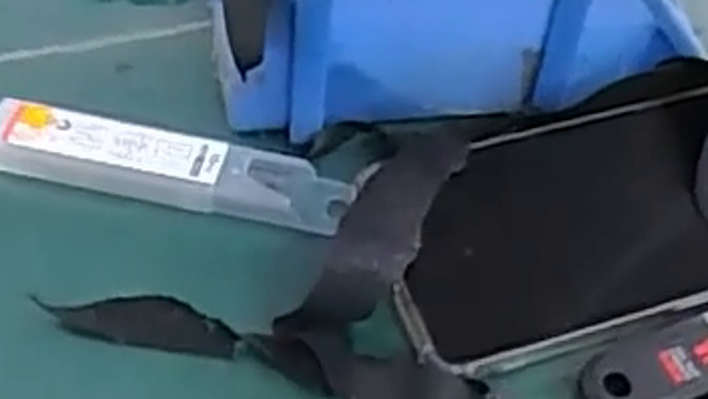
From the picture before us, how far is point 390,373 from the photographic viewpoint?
359 millimetres

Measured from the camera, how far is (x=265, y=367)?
1.187 feet

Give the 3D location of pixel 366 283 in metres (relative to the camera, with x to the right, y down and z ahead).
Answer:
(0.004, 0.026, 0.364)

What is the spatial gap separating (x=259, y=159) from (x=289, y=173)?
0.038 ft

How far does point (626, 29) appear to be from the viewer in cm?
41.4

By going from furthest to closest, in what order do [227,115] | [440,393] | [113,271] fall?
[227,115]
[113,271]
[440,393]

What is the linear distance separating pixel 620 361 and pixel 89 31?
0.24 meters

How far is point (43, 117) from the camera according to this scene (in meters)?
0.41

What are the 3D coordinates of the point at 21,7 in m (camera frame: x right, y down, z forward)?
(-0.130, -0.075, 0.466)

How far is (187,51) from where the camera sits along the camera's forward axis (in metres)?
0.45

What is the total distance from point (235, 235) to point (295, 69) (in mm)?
61

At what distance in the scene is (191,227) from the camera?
0.40 meters

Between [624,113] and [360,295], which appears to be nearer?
[360,295]

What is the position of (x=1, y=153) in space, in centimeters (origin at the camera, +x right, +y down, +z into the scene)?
(-11.9, -1.6, 40.4)

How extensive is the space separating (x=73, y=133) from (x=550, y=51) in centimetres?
16.7

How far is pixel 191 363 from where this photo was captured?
36.2 cm

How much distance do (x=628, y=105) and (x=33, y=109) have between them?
0.683 feet

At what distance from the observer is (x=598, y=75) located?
428mm

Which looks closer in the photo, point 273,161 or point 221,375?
point 221,375

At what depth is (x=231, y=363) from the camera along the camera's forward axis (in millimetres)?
362

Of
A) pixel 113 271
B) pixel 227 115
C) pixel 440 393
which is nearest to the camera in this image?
pixel 440 393

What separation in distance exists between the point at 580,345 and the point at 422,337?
1.96 inches

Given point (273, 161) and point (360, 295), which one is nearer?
point (360, 295)
